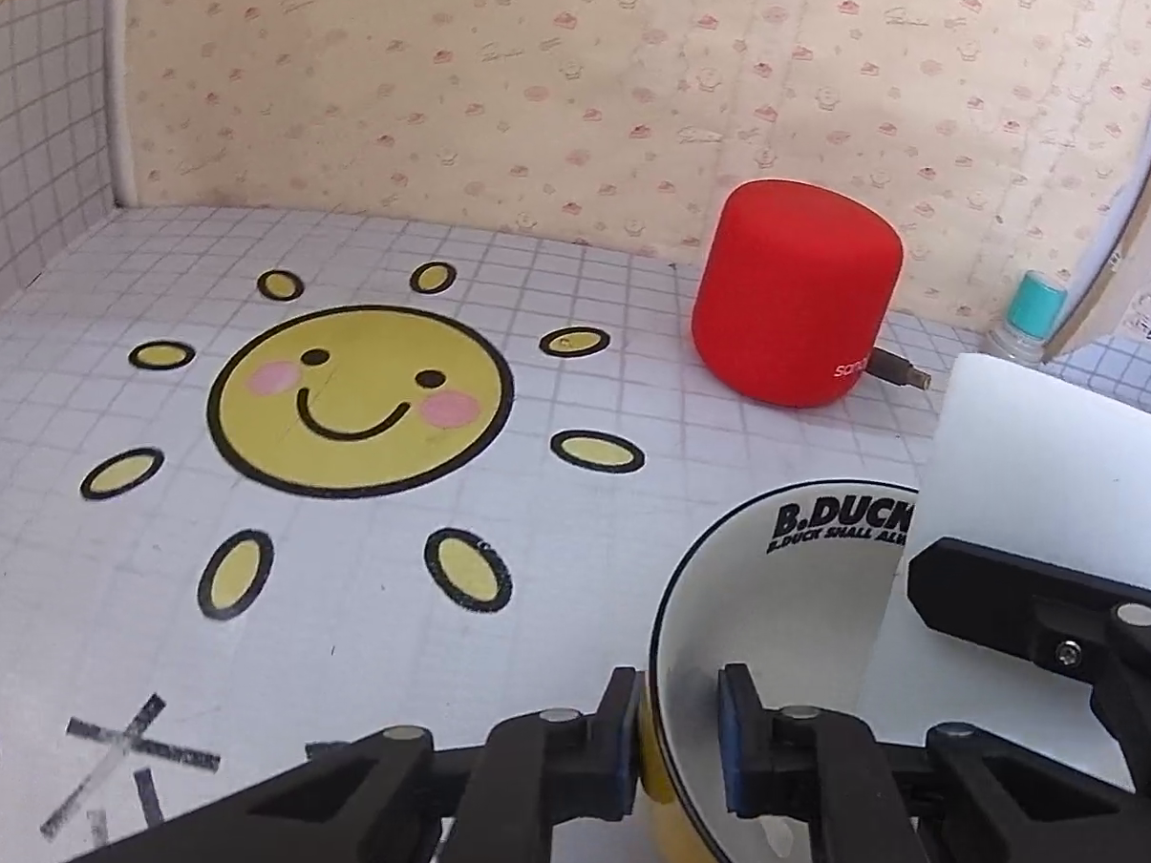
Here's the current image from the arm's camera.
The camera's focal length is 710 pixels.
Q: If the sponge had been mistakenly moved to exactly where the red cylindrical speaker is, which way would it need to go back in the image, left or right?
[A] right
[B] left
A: A
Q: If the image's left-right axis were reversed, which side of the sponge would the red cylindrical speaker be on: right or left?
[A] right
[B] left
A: A
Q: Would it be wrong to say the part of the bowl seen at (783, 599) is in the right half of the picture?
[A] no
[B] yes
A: A
